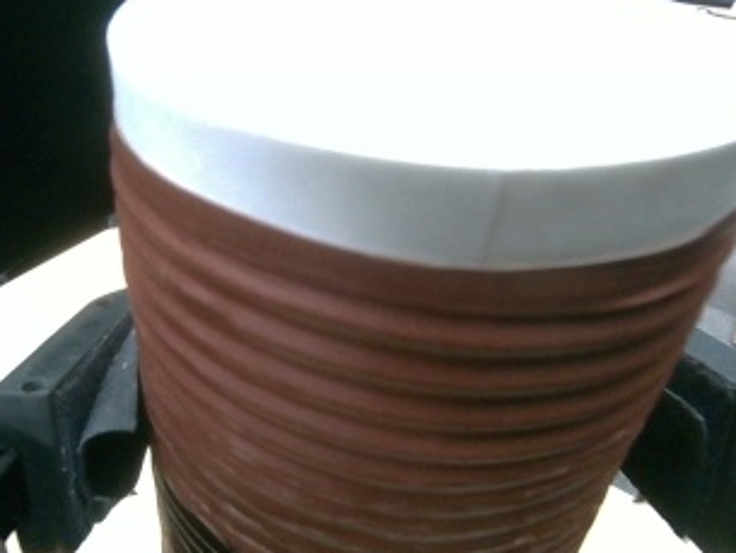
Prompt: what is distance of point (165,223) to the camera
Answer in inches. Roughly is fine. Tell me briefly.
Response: The range from the camera to point (165,223) is 2 in.

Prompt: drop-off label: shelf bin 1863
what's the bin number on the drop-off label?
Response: the label says bin 1863.

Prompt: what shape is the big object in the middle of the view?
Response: round, tapering towards the bottom

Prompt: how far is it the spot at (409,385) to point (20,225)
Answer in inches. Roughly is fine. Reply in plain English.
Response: Straight-line distance, the spot at (409,385) to point (20,225): 42 in.

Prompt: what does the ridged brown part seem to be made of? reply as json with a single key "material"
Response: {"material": "cardboard or paper"}

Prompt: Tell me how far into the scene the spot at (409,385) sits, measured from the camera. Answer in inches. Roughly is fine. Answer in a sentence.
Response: From where the picture was taken, the spot at (409,385) is about 2 in away.

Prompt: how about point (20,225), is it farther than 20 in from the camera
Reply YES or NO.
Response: YES.

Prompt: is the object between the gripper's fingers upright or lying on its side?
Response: upright

